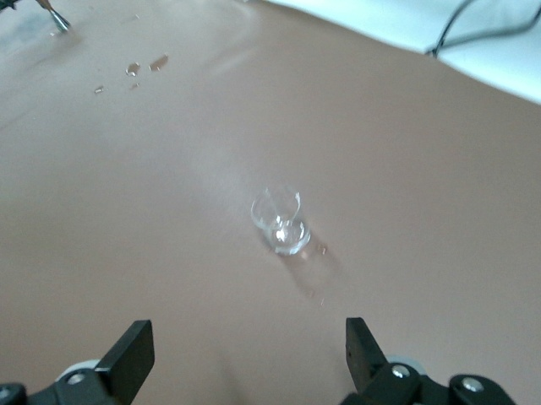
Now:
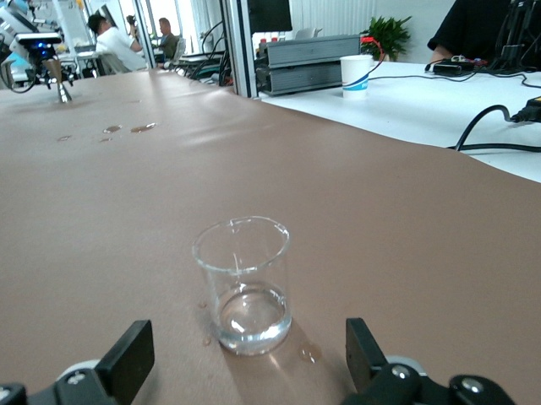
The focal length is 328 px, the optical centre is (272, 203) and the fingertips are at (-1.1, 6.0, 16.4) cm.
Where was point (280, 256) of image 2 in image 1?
[298, 213]
